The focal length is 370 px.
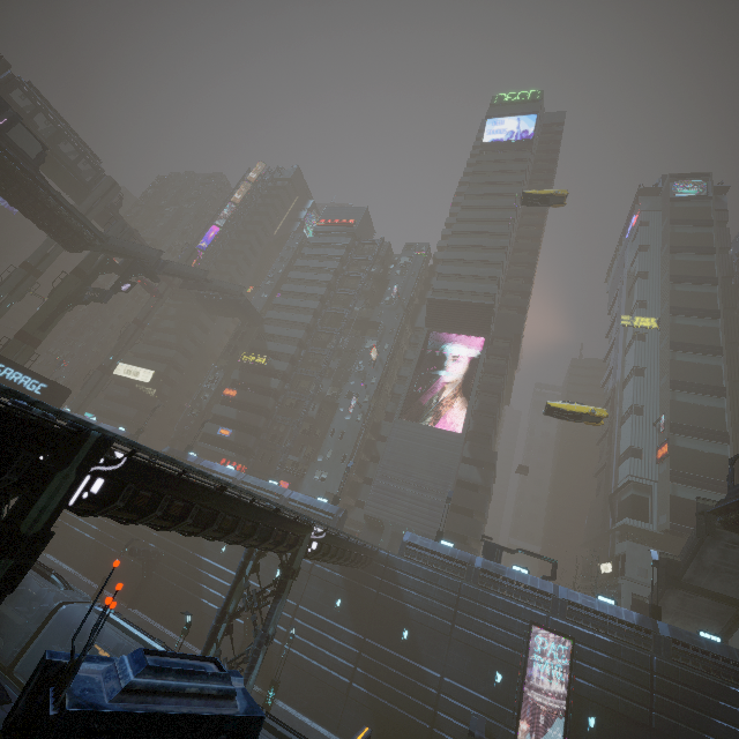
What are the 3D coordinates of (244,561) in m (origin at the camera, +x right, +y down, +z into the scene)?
(-6.65, 10.20, 19.61)

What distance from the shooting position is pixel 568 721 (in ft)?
75.6

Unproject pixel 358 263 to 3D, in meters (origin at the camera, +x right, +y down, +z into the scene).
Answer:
(-2.00, -19.25, 67.31)

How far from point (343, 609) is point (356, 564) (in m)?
5.19

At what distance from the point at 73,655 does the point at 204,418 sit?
192 ft

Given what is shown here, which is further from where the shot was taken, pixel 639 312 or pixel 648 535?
pixel 639 312

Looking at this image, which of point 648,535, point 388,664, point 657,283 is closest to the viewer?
point 388,664

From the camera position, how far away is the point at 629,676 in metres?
23.2

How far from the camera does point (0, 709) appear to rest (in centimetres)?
1526

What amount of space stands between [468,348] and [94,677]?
6905 centimetres

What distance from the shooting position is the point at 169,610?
3297 cm

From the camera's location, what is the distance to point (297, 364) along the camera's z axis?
56812 mm

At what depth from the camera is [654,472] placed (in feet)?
148

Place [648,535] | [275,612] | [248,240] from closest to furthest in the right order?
[275,612], [648,535], [248,240]

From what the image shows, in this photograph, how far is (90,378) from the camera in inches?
2202

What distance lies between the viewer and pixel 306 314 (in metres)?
60.9

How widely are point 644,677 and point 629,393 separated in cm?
3792

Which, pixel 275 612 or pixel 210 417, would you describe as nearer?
pixel 275 612

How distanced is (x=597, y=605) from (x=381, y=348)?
39268 millimetres

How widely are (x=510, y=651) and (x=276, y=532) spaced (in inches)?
798

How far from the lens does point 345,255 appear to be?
66.3 metres

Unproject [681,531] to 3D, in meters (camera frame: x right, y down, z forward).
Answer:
(33.20, 17.25, 39.28)

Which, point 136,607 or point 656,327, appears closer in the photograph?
point 136,607
